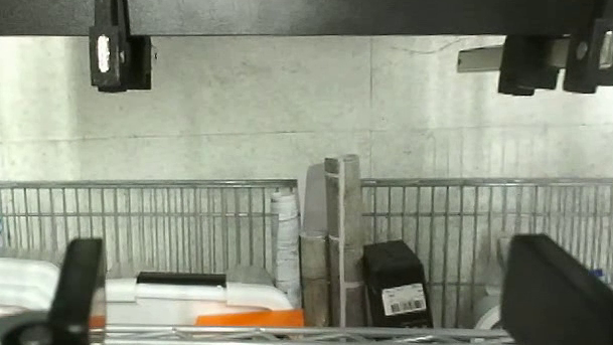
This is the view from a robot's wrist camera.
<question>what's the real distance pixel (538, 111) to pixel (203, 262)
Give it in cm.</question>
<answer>57.8 cm</answer>
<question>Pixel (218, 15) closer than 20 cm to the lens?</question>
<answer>no</answer>
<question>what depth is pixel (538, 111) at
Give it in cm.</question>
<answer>124.7 cm</answer>
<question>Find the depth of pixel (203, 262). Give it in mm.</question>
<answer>1167 mm</answer>
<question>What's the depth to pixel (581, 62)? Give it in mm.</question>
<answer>414 mm</answer>
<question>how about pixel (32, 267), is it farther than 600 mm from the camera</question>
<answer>yes</answer>
